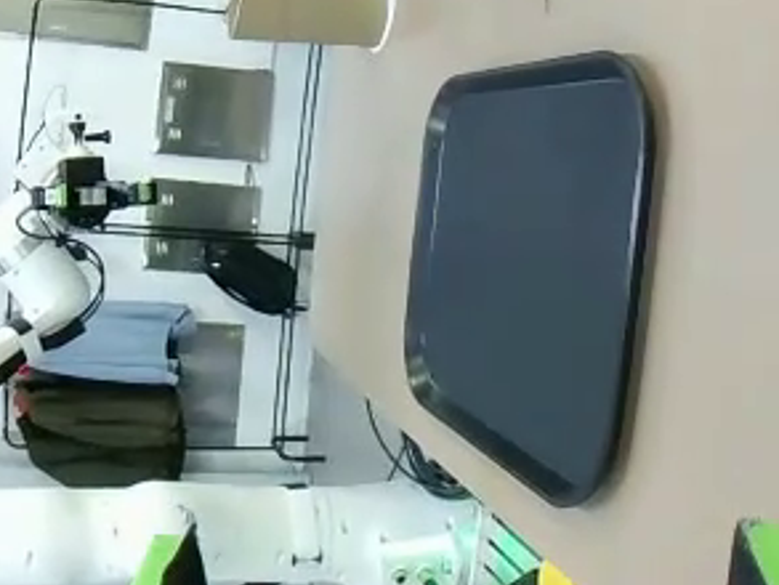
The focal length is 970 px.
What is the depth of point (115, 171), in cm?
409.9
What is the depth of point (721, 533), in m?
0.430
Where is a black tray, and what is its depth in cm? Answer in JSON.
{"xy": [535, 171], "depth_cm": 62.9}
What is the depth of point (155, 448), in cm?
403.1
